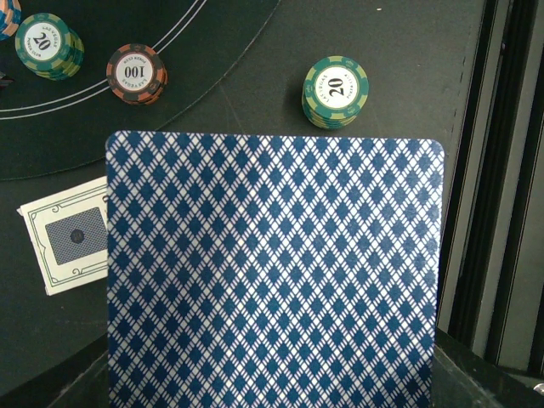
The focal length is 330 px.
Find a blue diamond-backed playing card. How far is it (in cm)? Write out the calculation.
Location: (273, 276)
Edge pixels: (109, 269), (437, 269)
Span in the image = 437 - 109 = 328 px
True span ≈ 6.1 cm
Distance from the camera = focal length × true span / span in the image = 330 × 6.1 / 328 = 6.1 cm
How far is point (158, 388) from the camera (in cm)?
6.1
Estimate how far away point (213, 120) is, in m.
0.237
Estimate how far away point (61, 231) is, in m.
0.222
